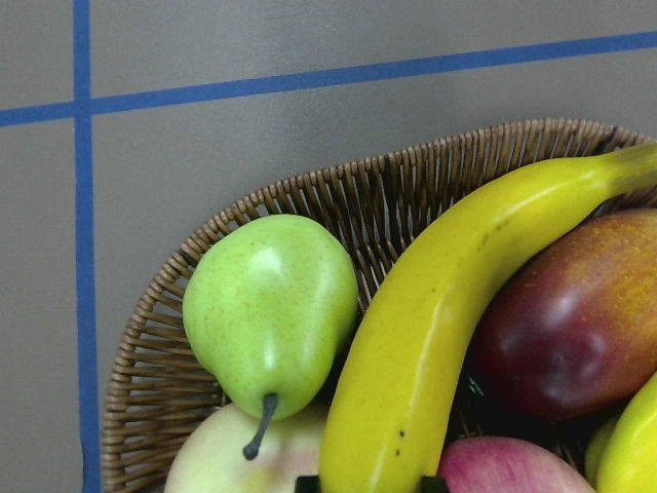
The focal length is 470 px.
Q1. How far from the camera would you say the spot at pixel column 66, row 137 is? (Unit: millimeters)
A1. 270

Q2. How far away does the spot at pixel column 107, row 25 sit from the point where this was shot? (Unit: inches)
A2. 11.1

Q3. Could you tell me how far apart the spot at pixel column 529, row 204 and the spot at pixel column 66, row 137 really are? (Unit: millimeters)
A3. 248

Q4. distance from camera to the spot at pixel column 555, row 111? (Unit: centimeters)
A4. 26.5

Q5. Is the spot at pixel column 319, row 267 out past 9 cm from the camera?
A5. Yes.

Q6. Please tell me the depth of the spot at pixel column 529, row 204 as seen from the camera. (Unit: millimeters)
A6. 179

